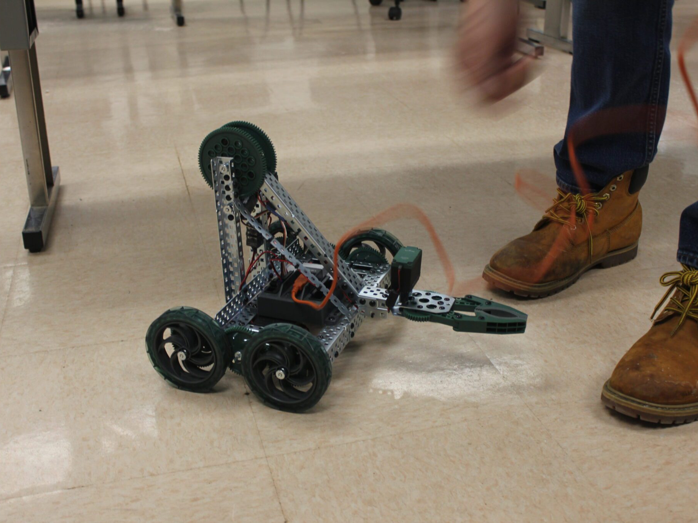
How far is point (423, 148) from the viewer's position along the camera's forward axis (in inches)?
87.0

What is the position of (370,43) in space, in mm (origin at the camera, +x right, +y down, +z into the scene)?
(104, -1070, 3624)

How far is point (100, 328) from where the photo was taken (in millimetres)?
1323

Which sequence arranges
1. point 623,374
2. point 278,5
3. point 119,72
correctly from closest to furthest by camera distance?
point 623,374 → point 119,72 → point 278,5

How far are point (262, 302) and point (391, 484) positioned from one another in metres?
0.38

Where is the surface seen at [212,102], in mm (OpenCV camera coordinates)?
(-491, -572, 2668)

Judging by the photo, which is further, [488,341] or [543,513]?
[488,341]

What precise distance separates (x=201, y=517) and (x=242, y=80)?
232 centimetres

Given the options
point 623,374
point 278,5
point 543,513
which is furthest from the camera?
point 278,5

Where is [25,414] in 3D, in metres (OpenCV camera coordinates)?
(-0.48, 0.23, 1.10)

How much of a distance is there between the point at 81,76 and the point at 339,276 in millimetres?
2342

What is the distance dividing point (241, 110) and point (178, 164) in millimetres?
537

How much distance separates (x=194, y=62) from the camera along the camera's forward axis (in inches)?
130

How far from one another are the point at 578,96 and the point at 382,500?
35.4 inches

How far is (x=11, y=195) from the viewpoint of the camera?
75.3 inches

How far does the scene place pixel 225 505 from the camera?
0.92m

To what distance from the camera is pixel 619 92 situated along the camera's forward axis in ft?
4.48

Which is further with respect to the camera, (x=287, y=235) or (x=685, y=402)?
(x=287, y=235)

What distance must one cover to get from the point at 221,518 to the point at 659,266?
1042 mm

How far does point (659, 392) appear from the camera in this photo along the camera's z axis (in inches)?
41.0

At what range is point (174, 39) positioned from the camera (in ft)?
12.5

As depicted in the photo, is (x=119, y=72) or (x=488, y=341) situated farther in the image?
(x=119, y=72)

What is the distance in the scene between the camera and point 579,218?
4.69 ft
